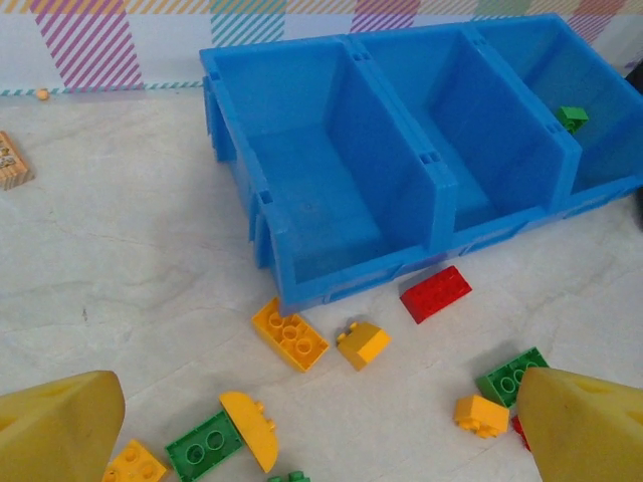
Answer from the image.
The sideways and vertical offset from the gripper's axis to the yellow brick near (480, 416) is 0.134 metres to the right and 0.194 metres down.
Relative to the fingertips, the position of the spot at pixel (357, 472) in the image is lower.
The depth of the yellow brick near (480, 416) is 0.318 metres.
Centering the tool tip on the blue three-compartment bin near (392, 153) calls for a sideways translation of 0.071 metres to the right.
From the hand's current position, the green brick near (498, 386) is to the right.
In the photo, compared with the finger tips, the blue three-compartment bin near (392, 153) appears higher.
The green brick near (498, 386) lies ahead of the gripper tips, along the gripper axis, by 0.185 metres.
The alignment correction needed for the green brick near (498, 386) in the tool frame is 0.160 metres to the right and 0.192 metres down.
